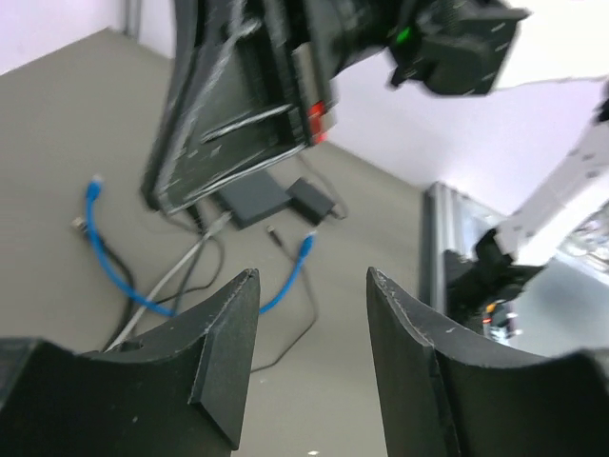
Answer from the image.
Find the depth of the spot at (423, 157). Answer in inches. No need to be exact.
Its depth is about 32 in.
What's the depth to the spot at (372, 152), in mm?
831 mm from the camera.
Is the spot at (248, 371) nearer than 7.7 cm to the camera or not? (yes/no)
No.
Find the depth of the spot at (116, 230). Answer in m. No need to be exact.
Somewhere near 0.45 m.
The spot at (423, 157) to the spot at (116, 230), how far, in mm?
My estimate is 627 mm.
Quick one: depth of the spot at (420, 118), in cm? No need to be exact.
Around 76 cm.
